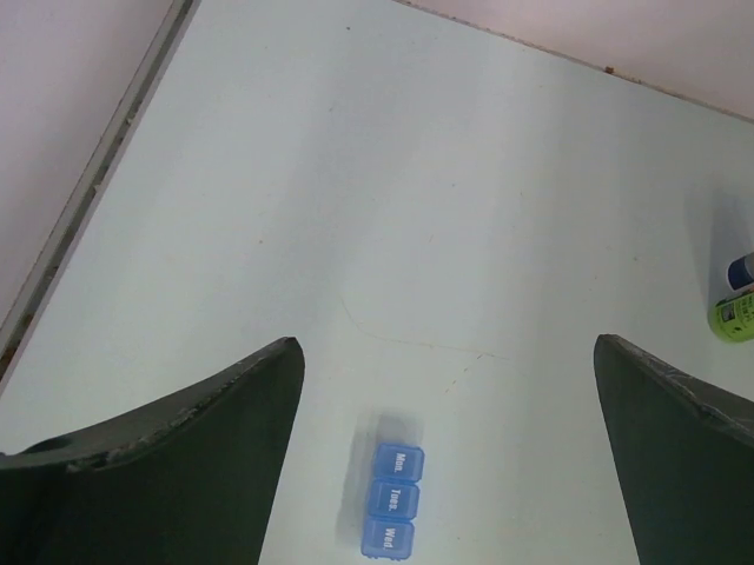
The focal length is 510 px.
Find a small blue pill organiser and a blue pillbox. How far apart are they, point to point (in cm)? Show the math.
Small blue pill organiser: at (398, 459), depth ≈ 41.5 cm
Blue pillbox: at (388, 536), depth ≈ 39.6 cm
Difference across the image ≈ 5.4 cm
Depth difference = 41.5 - 39.6 = 1.9 cm
Distance = sqrt(difference across the image^2 + depth difference^2) = sqrt(5.4^2 + 1.9^2) = 5.7 cm
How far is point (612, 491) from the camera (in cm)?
46.9
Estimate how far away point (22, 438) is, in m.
0.377
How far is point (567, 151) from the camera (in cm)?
58.5
